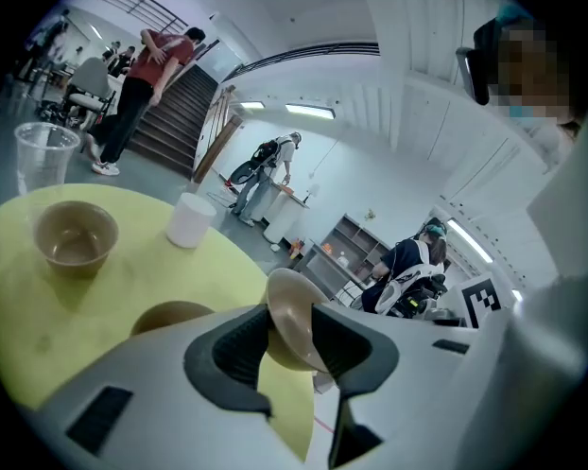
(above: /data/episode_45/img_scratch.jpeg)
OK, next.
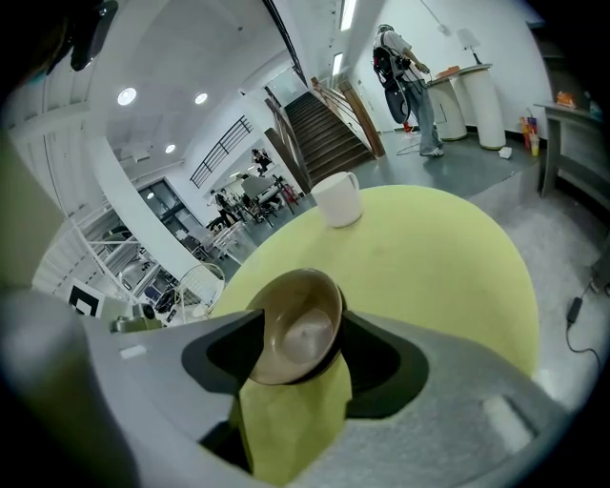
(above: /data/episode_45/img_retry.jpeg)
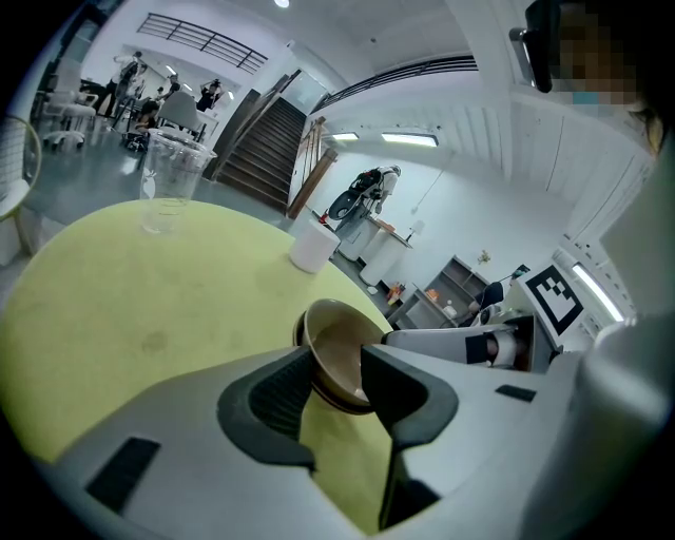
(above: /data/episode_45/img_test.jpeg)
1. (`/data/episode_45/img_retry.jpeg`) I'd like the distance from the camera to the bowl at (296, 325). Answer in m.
It's roughly 0.13 m from the lens.
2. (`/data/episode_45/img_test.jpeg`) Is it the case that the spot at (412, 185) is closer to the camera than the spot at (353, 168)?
Yes.
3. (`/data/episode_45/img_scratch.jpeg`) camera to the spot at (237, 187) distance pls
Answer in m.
3.34 m, roughly.
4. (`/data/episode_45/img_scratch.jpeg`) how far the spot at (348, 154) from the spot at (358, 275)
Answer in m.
Approximately 1.96 m.
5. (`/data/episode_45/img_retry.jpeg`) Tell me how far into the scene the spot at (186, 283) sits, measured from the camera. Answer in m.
Approximately 1.25 m.
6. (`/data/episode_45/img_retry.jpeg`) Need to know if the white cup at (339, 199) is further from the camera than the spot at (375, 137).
No.
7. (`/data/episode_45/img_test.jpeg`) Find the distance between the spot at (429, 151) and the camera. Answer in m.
The camera is 2.25 m from the spot at (429, 151).
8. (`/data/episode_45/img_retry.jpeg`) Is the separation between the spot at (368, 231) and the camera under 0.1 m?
No.
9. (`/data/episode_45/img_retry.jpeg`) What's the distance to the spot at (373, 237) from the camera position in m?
0.23 m or so.
